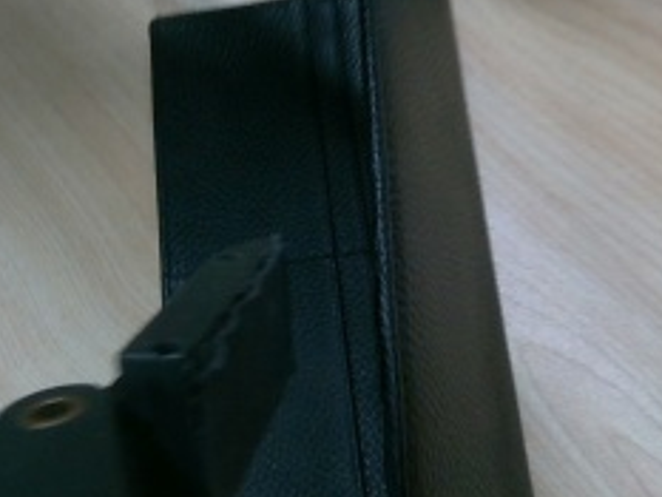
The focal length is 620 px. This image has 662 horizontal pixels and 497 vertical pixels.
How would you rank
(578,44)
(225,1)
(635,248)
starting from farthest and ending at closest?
(225,1) > (578,44) > (635,248)

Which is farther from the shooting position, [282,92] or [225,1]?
[225,1]

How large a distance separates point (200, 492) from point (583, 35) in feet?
0.671

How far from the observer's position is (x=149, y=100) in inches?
9.09

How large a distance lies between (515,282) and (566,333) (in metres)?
0.023

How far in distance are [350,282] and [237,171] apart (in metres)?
0.053

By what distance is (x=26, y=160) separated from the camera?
9.13 inches

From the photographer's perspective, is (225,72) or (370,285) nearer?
(370,285)

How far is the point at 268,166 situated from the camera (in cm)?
20.6

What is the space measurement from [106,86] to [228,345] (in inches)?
7.31

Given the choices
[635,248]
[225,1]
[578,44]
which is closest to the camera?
[635,248]

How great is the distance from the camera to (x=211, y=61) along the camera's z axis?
21.9 centimetres

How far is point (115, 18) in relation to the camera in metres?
0.241

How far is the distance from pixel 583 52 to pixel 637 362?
0.111 meters

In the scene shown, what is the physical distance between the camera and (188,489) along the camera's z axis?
0.073 meters

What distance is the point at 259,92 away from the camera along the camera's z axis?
0.699 ft

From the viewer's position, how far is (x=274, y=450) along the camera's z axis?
7.27 inches

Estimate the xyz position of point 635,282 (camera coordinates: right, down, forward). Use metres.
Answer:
(0.099, 0.011, 0.189)

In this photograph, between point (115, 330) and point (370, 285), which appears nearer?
point (370, 285)

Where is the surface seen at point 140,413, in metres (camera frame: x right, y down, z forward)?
(-0.020, 0.018, 0.072)

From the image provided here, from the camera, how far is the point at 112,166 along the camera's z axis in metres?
0.227

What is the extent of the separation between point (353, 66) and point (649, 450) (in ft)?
0.511

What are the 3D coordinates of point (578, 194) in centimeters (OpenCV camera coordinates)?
(8.4, -1.8, 19.9)
